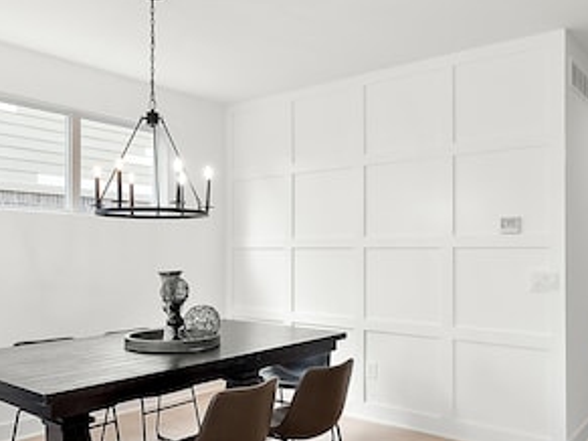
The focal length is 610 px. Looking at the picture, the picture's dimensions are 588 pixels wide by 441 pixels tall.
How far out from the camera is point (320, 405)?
2.88m

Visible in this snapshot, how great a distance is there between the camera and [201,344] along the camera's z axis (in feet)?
10.2

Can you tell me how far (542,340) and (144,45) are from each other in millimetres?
3237

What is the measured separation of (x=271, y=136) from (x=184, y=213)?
2.49m

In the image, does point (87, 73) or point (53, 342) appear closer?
point (53, 342)

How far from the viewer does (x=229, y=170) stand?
5784 mm

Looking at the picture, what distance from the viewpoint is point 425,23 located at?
3.77m

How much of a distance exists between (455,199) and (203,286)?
2.41 m

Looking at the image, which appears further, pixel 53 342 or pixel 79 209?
pixel 79 209

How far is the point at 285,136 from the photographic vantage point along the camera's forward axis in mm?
5345

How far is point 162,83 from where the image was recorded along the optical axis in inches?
201

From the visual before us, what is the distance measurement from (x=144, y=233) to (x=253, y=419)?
2.79 meters

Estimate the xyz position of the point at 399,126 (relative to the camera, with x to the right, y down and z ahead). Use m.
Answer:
(0.78, -0.69, 4.59)

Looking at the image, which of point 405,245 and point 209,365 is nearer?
point 209,365

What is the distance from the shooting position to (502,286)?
403 cm

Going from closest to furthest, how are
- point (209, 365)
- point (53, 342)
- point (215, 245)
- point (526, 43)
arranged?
point (209, 365)
point (53, 342)
point (526, 43)
point (215, 245)

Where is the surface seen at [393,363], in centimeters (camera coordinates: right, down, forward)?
(74, 108, 453)

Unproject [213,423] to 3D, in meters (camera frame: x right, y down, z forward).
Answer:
(-0.32, 0.80, 2.33)

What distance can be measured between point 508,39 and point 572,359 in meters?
2.09

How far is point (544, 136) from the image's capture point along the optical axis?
388 cm

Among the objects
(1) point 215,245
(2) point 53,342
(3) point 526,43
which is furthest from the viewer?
(1) point 215,245

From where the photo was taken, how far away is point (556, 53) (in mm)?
3853

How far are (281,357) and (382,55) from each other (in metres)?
2.31
